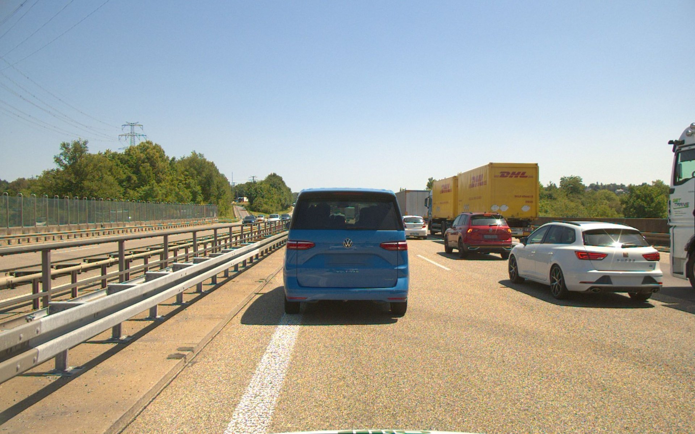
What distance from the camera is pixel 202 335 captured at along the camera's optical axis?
273 inches

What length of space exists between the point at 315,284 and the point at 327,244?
22.2 inches

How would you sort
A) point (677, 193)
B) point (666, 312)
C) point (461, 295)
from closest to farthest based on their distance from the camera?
point (666, 312) < point (461, 295) < point (677, 193)

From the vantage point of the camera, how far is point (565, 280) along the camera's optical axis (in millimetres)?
10830

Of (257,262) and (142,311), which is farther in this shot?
(257,262)

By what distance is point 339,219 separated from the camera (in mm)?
8549

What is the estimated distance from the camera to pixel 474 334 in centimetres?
757

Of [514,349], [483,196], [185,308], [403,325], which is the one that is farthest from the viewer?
[483,196]

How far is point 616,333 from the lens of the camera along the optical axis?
7691mm

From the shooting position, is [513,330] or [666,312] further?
[666,312]

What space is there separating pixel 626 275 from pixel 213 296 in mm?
7181

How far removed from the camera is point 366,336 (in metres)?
7.70

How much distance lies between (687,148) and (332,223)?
8.80 metres

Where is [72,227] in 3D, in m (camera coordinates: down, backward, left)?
(1.25, -53.54, 25.66)

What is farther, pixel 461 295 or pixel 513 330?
pixel 461 295

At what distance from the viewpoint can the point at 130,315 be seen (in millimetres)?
5799

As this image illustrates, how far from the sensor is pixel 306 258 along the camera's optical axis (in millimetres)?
8377

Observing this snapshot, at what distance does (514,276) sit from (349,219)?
251 inches

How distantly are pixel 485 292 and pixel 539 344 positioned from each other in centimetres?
475

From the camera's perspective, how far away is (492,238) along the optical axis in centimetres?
2072

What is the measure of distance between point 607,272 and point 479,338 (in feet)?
13.3

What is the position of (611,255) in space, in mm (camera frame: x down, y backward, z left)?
(699, -10252, -4535)

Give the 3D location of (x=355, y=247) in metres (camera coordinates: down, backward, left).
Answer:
(0.47, -8.38, -0.03)
